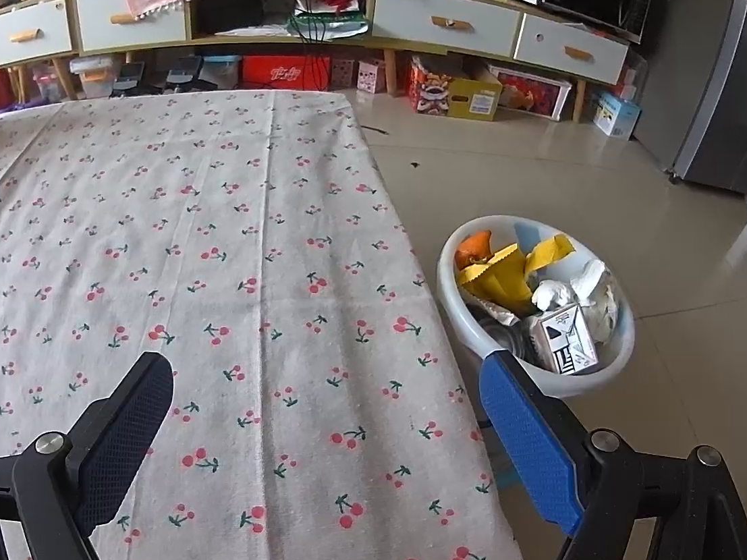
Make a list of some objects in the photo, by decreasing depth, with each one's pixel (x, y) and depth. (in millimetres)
1. red cardboard box: [299, 71], 1251 mm
2. yellow cardboard box: [450, 86], 1173 mm
3. white trash bin: [614, 354], 273 mm

